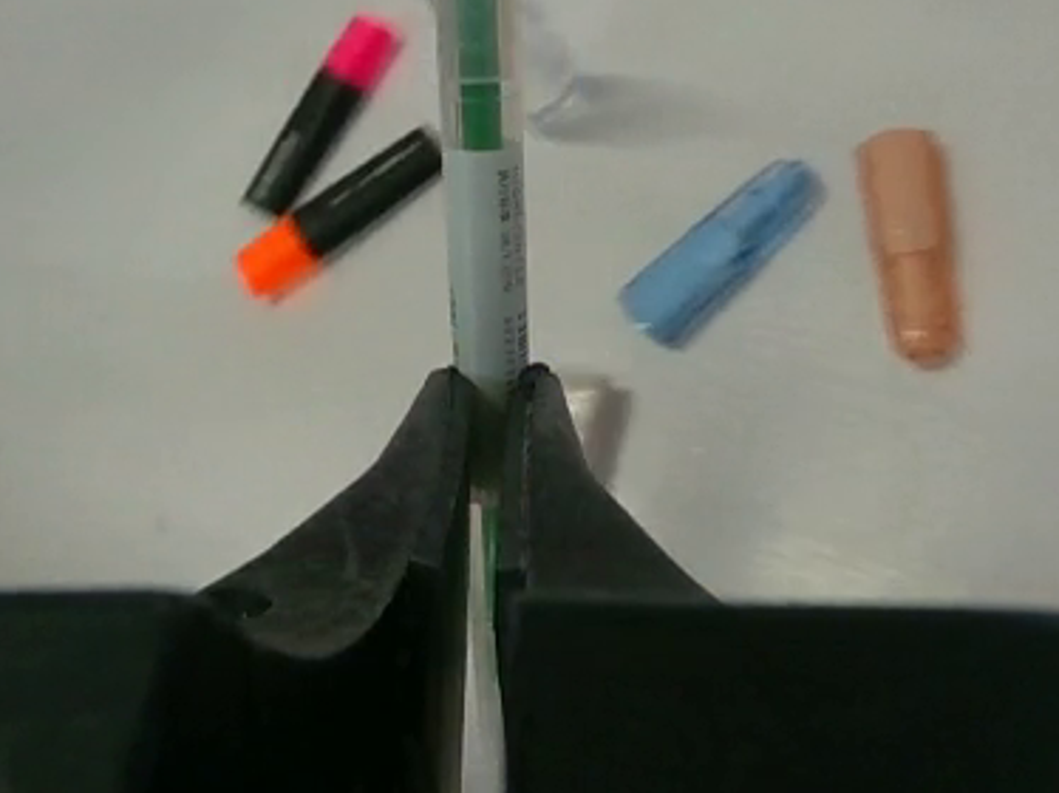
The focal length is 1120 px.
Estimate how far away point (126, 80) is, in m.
0.600
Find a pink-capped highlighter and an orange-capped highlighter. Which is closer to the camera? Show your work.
Pink-capped highlighter: at (361, 55), depth ≈ 51.6 cm
Orange-capped highlighter: at (901, 160), depth ≈ 38.7 cm
Comparison: 38.7 < 51.6
Answer: orange-capped highlighter
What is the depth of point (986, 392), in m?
0.357
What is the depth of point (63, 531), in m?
0.493
